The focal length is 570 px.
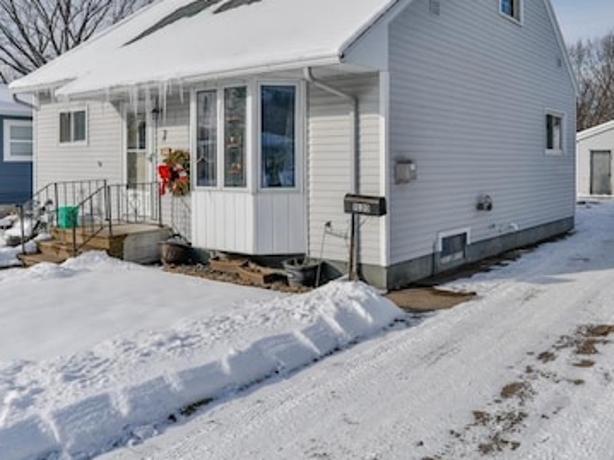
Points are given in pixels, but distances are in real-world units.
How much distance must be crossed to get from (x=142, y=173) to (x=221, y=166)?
263cm

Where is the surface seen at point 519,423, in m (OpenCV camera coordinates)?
(1.31, 1.18, 3.49)

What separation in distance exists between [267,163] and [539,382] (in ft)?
14.5

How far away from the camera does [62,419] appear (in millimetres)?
3588

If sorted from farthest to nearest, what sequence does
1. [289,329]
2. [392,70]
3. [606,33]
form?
[606,33] → [392,70] → [289,329]

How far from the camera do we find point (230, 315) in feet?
18.3

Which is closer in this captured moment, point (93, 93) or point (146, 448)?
point (146, 448)

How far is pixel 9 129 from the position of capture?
55.5 feet

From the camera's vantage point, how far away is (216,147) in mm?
7851

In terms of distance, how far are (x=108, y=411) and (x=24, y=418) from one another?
0.43m

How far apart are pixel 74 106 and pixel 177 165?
3.83 m

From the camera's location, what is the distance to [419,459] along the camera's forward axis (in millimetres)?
3139

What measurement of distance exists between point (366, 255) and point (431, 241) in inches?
47.5

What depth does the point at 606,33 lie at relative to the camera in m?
43.4

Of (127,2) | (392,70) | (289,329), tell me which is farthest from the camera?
(127,2)

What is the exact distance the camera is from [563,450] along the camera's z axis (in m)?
3.12

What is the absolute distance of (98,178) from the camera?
1077 centimetres

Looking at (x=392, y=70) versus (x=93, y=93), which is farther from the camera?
(x=93, y=93)

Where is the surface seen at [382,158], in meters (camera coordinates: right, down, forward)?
(0.91, -0.86, 6.77)

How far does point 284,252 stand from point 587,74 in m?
44.4

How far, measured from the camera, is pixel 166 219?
9.41 metres

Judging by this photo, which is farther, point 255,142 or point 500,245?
point 500,245

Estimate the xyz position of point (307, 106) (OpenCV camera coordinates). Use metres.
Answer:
(0.01, -1.59, 7.34)
